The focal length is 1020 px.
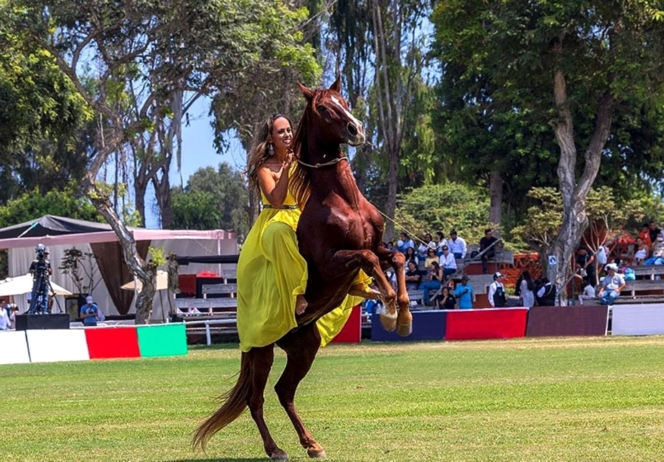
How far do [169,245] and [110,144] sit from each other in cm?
1465

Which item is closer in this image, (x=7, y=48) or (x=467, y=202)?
(x=7, y=48)

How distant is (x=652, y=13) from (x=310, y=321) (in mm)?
23638

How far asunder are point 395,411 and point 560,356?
916 centimetres

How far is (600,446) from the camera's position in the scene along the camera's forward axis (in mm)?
7648

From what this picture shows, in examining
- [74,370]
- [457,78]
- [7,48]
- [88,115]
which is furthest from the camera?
[457,78]

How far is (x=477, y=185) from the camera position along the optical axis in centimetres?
4678

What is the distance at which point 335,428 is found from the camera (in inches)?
379

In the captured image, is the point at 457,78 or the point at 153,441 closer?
the point at 153,441

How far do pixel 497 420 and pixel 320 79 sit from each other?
26256 mm

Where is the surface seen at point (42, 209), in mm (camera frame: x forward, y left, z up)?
(57719, 16392, 1193)

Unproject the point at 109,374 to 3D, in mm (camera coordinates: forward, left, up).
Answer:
(18812, 4122, -2653)

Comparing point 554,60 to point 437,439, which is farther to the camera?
point 554,60

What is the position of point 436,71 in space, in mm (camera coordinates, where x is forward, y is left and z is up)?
(45938, -4721, 7177)

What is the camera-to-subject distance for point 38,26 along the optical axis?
28.6 metres

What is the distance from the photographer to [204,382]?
16.0 m

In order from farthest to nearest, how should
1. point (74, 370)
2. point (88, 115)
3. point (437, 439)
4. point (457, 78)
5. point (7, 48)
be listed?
point (457, 78), point (88, 115), point (7, 48), point (74, 370), point (437, 439)

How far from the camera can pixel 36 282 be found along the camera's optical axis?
27797mm

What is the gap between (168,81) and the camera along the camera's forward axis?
29.8 metres

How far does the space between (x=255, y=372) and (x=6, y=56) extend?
23.6 metres

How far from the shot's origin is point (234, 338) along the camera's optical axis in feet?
96.6

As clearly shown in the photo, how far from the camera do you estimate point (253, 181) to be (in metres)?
8.59

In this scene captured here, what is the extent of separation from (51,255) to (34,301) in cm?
1546
